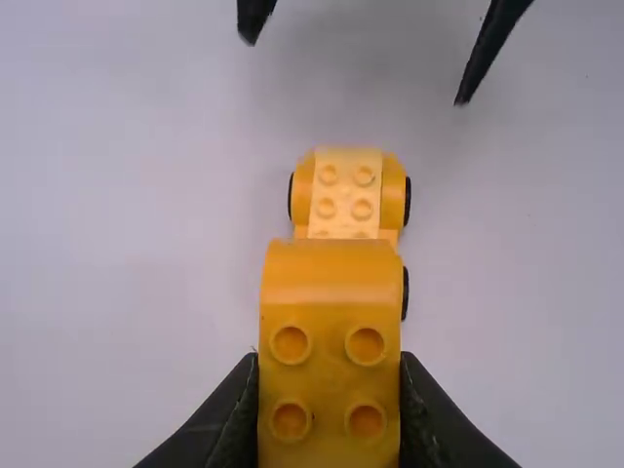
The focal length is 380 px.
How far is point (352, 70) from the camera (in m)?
0.244
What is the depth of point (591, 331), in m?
0.182
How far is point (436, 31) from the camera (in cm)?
24.8
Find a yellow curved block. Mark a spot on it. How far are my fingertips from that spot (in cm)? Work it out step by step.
Where the fingertips would meet: at (322, 375), depth: about 9.5 cm
Yellow curved block: at (332, 292), depth: about 8.5 cm
Forward = object depth - fingertip depth = 8.5 - 9.5 = -1.0 cm
Right of the fingertips: about 0.2 cm
Down from the fingertips: about -2.2 cm
Distance = sqrt(forward^2 + right^2 + down^2) = sqrt((-1.0)^2 + 0.2^2 + (-2.2)^2) = 2.4 cm
